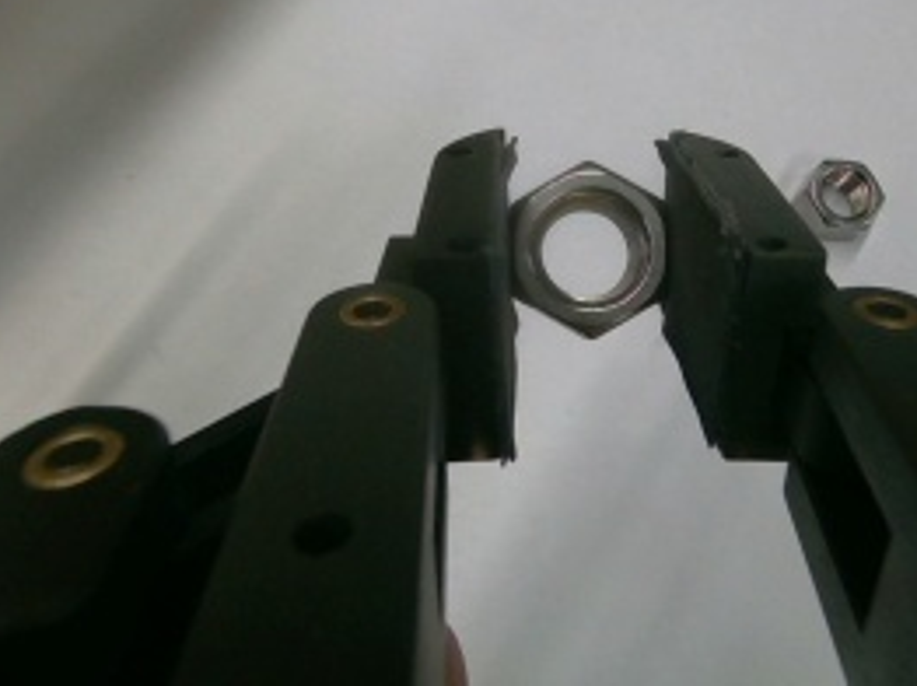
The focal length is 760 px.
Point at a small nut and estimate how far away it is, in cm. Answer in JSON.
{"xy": [838, 204], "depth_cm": 21.9}
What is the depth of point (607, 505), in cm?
19.8
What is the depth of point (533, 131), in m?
0.23
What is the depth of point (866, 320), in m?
0.08
